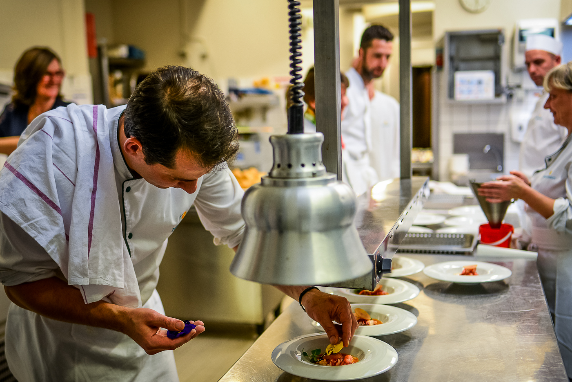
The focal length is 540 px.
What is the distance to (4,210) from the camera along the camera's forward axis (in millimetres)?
1251

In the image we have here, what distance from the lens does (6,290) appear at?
1.42 metres

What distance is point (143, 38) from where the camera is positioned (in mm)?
7344

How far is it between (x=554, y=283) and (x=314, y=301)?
148cm

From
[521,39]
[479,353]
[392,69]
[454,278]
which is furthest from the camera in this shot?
[392,69]

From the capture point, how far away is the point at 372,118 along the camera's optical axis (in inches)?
181

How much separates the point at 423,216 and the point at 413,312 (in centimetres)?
148

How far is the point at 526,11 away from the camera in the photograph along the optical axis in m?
5.15

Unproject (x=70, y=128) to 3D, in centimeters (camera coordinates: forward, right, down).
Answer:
(137, -54, -16)

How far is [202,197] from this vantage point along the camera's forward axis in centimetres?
171

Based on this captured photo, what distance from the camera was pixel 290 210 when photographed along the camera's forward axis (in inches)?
29.4

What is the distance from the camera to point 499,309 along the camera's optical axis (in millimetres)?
1799

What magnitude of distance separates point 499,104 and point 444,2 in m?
1.15

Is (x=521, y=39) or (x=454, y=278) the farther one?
(x=521, y=39)

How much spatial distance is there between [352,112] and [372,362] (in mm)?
2942

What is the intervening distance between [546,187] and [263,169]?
4.04m

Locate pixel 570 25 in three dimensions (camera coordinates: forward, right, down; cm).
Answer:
(491, 260, -151)

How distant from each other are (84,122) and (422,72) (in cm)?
1006

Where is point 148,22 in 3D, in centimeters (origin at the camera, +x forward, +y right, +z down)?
(728, -182, -224)

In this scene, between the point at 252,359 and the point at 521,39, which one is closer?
the point at 252,359

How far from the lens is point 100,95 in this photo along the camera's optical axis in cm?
646

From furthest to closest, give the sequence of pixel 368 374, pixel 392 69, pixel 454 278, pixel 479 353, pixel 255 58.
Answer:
1. pixel 392 69
2. pixel 255 58
3. pixel 454 278
4. pixel 479 353
5. pixel 368 374

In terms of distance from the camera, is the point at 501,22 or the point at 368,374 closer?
the point at 368,374
